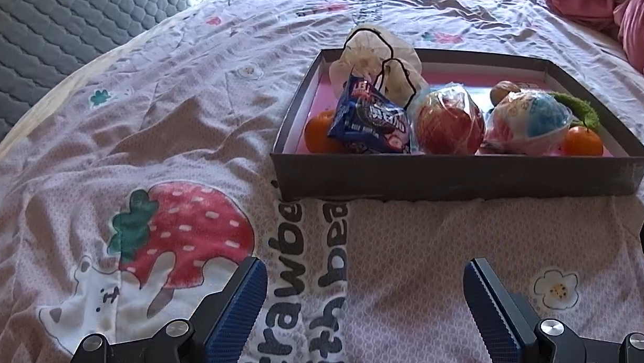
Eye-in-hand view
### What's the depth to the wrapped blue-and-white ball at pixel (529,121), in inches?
8.1 inches.

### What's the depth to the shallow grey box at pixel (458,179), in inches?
8.1 inches.

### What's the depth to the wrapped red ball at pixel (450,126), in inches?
7.8 inches.

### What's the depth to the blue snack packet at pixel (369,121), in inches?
8.0 inches.

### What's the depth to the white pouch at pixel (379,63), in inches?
11.1 inches.

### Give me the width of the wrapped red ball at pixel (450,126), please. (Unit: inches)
1.8 inches.

